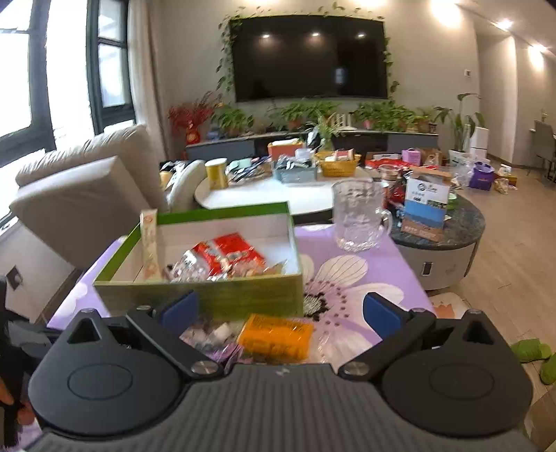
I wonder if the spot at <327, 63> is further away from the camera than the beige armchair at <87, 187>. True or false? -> True.
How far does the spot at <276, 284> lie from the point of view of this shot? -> 27 centimetres.
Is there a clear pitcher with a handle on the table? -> Yes, a clear pitcher with a handle is on the table.
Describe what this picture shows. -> A black gripper reaches toward a table with a floral cloth, a green-edged bin and a clear pitcher, in a living room with a wall-mounted TV, plants and beige seating.
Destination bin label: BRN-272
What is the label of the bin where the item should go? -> The item should go in the bin labeled BRN-272.
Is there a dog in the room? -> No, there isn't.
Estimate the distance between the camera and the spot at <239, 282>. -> 27 centimetres.
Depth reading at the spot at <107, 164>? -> 53 centimetres.
